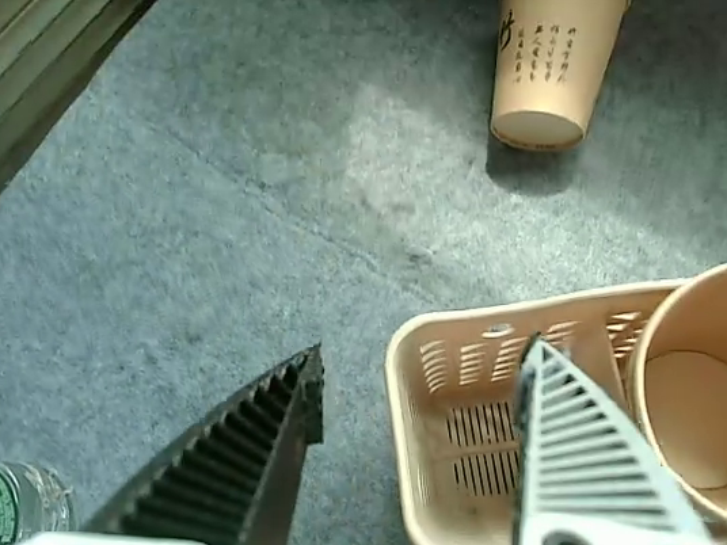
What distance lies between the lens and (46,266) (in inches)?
15.93

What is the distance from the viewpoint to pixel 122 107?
17.11 inches

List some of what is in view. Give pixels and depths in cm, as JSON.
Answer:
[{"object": "basket", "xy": [587, 342], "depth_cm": 22.1}, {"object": "loose cup", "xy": [555, 48], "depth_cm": 33.3}]

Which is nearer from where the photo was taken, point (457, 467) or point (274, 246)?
point (457, 467)

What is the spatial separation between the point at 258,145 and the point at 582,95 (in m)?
0.204

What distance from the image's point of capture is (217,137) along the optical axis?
16.39 inches

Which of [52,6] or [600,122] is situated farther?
[52,6]

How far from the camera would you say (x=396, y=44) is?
419 mm

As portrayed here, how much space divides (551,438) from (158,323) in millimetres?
324

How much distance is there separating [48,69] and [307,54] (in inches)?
7.62

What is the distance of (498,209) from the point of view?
14.68 inches

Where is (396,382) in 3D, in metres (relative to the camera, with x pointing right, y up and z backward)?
(0.011, -0.036, -0.201)

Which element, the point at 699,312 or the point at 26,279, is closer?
the point at 699,312

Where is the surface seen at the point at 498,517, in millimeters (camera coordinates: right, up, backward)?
(70, -126, -319)

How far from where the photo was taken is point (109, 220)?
1.341 feet

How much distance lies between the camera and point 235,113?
16.54 inches

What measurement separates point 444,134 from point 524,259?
0.097 metres

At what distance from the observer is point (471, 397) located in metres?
0.333
